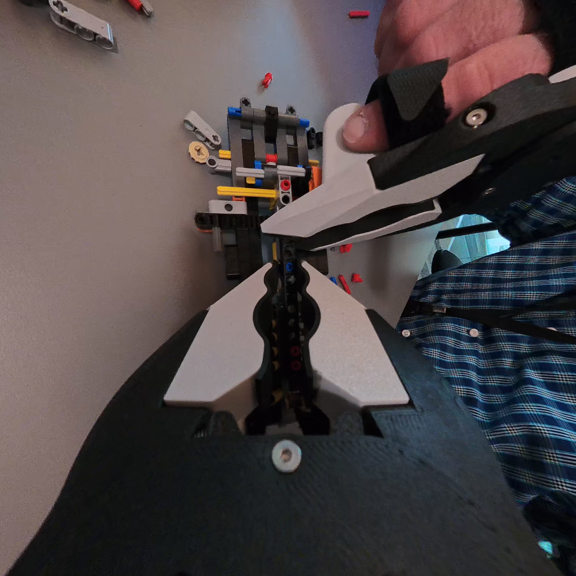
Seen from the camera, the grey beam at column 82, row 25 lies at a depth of 11.4 cm.
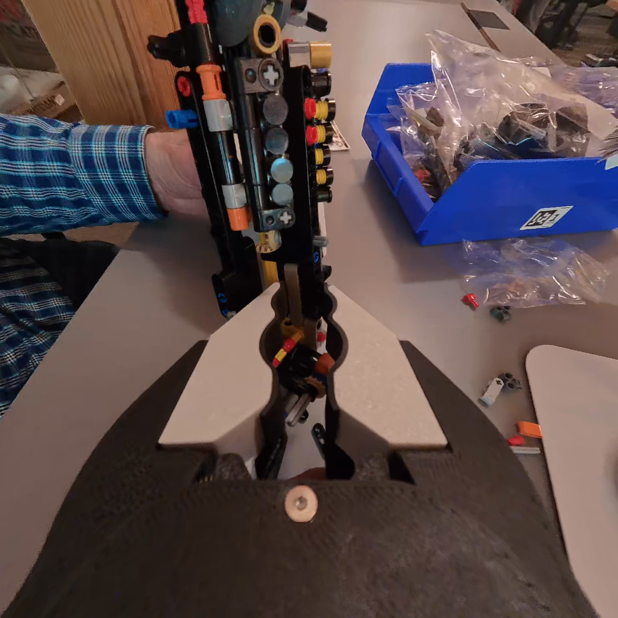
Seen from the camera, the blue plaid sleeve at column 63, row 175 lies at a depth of 24.0 cm.
